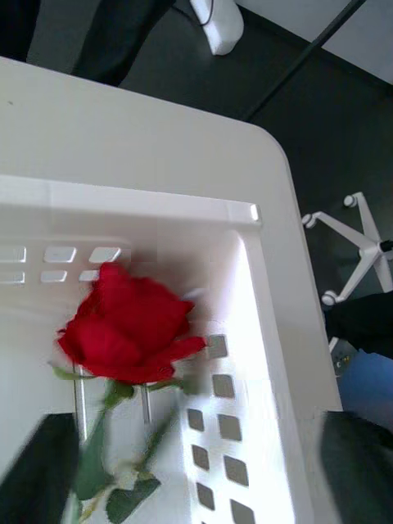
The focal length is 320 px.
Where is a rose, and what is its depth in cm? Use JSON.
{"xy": [122, 326], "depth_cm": 18.8}
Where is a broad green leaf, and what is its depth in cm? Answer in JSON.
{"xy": [92, 476], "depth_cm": 17.4}
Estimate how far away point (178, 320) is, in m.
0.21
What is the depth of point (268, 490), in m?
0.18
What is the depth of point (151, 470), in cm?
22.9
